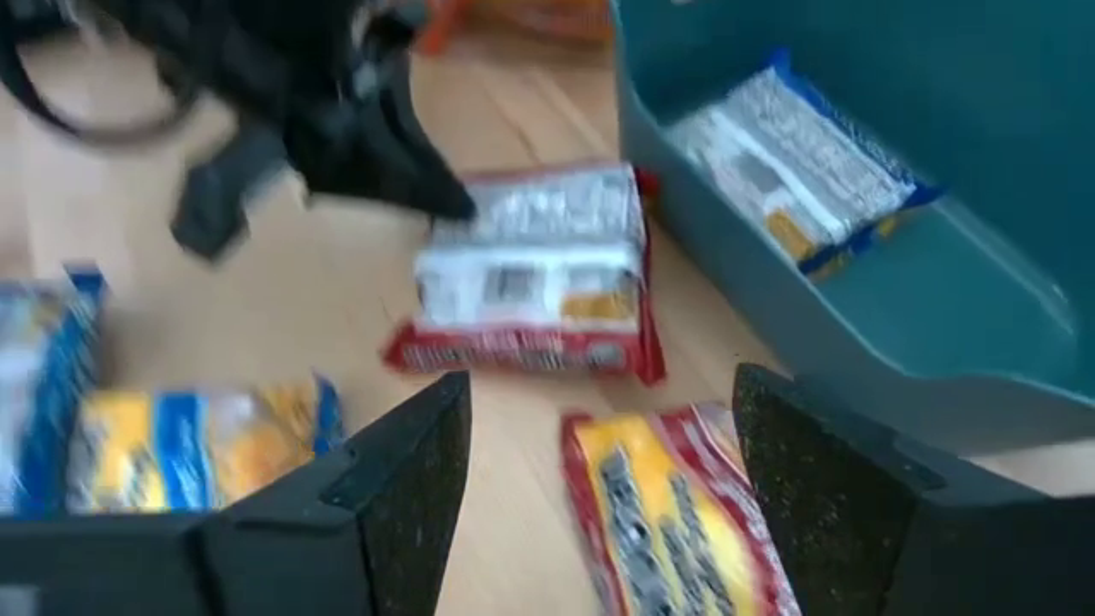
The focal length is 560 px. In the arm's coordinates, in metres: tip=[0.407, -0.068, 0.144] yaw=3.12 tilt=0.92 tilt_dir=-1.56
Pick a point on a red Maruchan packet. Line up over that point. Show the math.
Red Maruchan packet: at (534, 272)
Spot straight below the gripper: (587, 534)
Offset right in the image ~ -0.022 m
Offset up in the image ~ 0.114 m
Image right, in the arm's axes = (cos(yaw), sin(yaw)) = (cos(3.12), sin(3.12)) = (-1.000, 0.022)
Image up, in the arm's axes = (-sin(yaw), cos(yaw)) = (-0.022, -1.000)
Move = offset right * image right + offset up * image up = -0.022 * (-1.000, 0.022) + 0.114 * (-0.022, -1.000) = (0.019, -0.114) m
Goal = tip + move = (0.407, -0.068) + (0.019, -0.114) = (0.426, -0.182) m
Length of the move = sqrt(0.019**2 + (-0.114)**2) = 0.116 m
Already lined up (within 0.02 m)? 0.116 >= 0.02, so no
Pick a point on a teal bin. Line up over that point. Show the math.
Teal bin: at (936, 336)
Spot straight below the gripper: (587, 534)
Offset right in the image ~ 0.180 m
Offset up in the image ~ 0.096 m
Image right, in the arm's axes = (cos(yaw), sin(yaw)) = (cos(3.12), sin(3.12)) = (-1.000, 0.022)
Image up, in the arm's axes = (-sin(yaw), cos(yaw)) = (-0.022, -1.000)
Move = offset right * image right + offset up * image up = 0.180 * (-1.000, 0.022) + 0.096 * (-0.022, -1.000) = (-0.182, -0.092) m
Goal = tip + move = (0.407, -0.068) + (-0.182, -0.092) = (0.225, -0.160) m
Length of the move = sqrt((-0.182)**2 + (-0.092)**2) = 0.204 m
Already lined up (within 0.02 m)? 0.204 >= 0.02, so no
